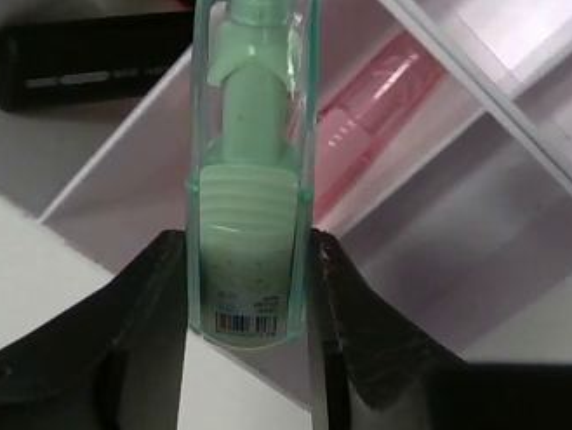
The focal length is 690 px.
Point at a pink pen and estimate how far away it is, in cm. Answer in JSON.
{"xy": [374, 105], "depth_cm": 23.6}
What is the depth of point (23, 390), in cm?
6.4
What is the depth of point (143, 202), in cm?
20.0
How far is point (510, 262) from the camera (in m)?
0.227
